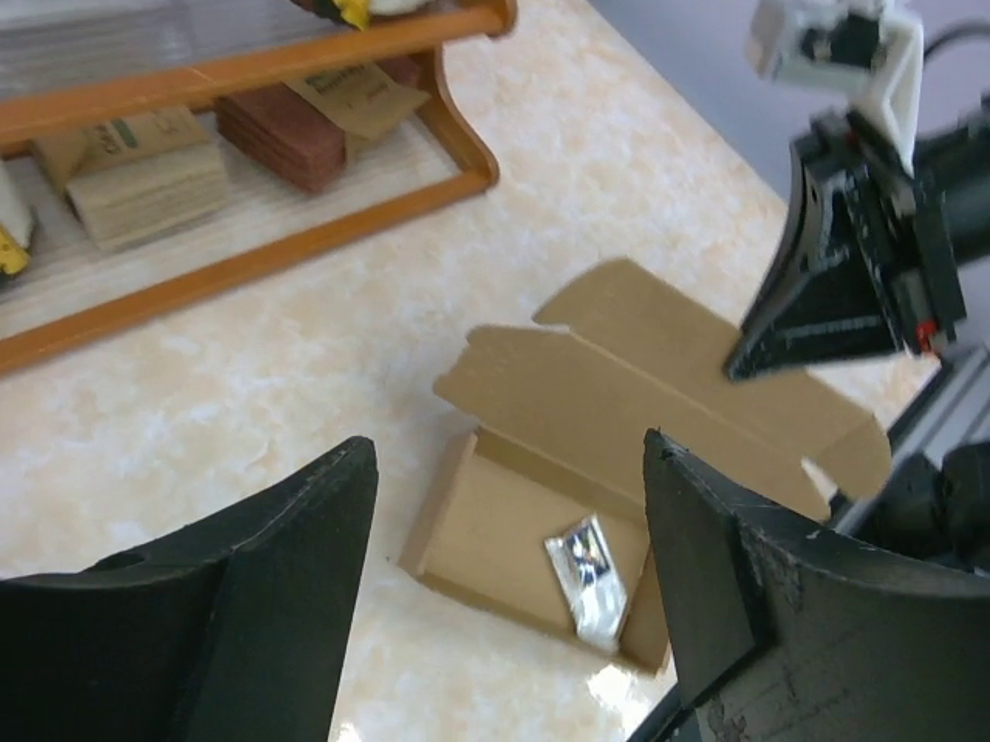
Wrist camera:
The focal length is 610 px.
gripper pushed 56 mm where it points... still short of the small plastic packet?
[1] Yes
[2] No
Answer: 1
Sideways, where's the small plastic packet compared to the fingertips?
[1] left 63 mm
[2] right 63 mm
Answer: 2
